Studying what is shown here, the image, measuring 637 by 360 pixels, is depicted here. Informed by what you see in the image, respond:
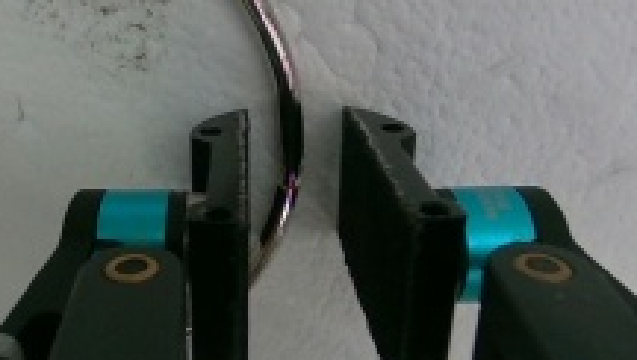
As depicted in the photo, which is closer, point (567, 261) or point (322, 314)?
point (567, 261)

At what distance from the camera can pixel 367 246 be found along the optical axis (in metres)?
0.09

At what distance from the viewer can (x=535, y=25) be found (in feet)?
0.34

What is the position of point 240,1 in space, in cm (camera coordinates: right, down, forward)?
(-1.2, -2.8, 9.7)

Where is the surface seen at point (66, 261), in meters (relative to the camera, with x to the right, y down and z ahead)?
(-0.029, 0.010, 0.072)

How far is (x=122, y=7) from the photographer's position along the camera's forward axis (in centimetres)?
9.6

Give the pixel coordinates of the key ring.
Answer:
[272,39]

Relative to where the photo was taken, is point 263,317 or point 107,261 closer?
point 107,261

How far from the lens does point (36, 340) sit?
65 mm

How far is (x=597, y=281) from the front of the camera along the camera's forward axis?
0.227 feet

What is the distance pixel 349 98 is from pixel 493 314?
47 millimetres

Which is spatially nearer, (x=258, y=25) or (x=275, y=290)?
(x=258, y=25)

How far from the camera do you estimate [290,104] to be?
0.10 metres

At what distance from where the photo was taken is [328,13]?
0.10 metres

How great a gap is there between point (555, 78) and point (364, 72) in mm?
30

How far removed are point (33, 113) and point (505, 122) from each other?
0.08 metres

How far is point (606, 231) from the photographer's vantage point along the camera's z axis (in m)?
0.12

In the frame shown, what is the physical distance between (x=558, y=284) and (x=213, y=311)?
1.40 inches
